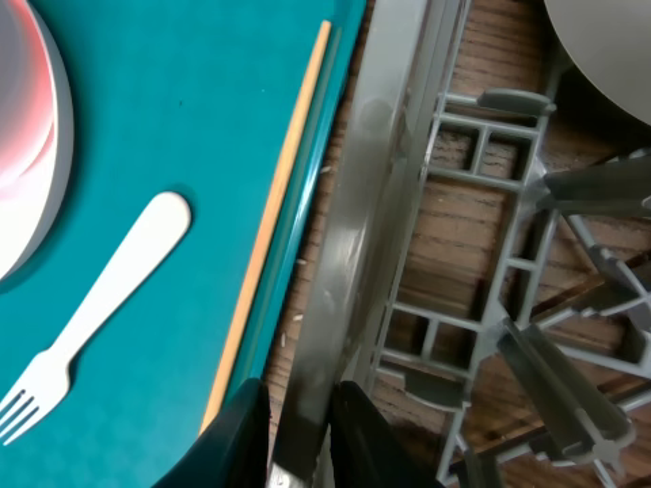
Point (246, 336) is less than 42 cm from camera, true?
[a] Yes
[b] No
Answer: [a] Yes
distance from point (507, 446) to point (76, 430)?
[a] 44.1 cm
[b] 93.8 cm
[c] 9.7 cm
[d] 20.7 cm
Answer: [d] 20.7 cm
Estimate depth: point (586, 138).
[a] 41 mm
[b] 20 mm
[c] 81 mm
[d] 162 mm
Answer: [d] 162 mm
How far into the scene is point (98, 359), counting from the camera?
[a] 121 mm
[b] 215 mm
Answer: [b] 215 mm
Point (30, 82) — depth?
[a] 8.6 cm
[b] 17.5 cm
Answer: [b] 17.5 cm
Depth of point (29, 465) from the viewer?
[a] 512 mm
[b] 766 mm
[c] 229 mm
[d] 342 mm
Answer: [c] 229 mm
